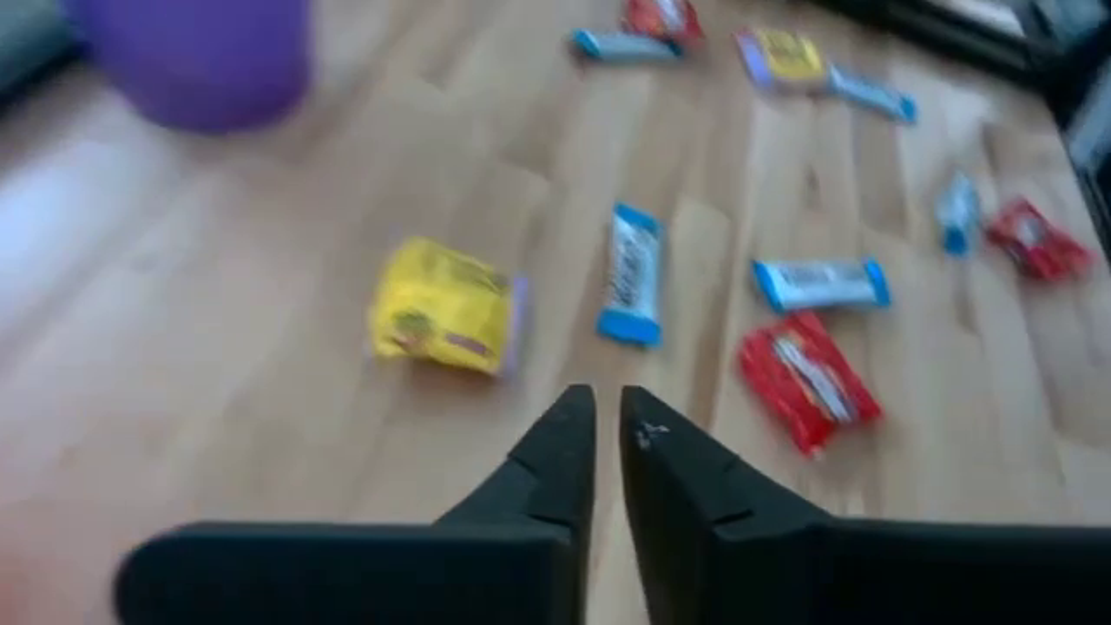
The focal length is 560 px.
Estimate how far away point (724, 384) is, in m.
0.31
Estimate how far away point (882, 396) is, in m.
0.33
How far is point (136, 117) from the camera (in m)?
0.31
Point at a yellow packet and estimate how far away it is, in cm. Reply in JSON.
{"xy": [448, 302], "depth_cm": 27.7}
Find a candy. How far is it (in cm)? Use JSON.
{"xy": [631, 318], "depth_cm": 30.8}
